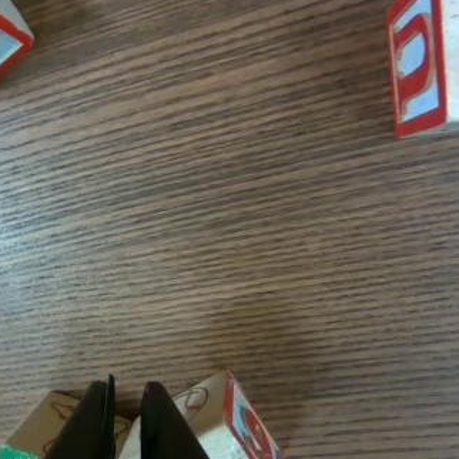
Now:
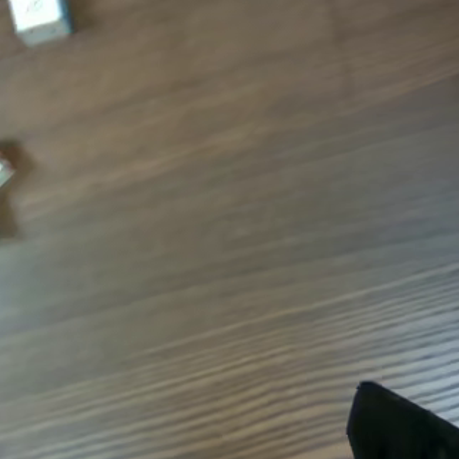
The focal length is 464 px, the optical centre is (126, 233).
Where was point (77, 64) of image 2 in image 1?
out of view
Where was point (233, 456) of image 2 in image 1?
out of view
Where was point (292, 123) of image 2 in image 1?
out of view
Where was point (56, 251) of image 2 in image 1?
out of view
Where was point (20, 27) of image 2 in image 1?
[454, 118]
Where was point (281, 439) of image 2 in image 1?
out of view
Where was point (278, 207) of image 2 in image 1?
out of view
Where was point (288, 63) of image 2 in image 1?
out of view
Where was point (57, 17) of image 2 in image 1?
out of view
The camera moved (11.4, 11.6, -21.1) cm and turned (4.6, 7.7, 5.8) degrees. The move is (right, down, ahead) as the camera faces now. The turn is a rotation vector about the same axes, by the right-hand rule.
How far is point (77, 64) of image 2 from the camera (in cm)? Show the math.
Match in image 1: out of view, so can't triangulate
Estimated depth ≈ 32.8 cm
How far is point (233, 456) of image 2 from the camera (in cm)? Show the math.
Match in image 1: out of view, so can't triangulate
Estimated depth ≈ 33.2 cm
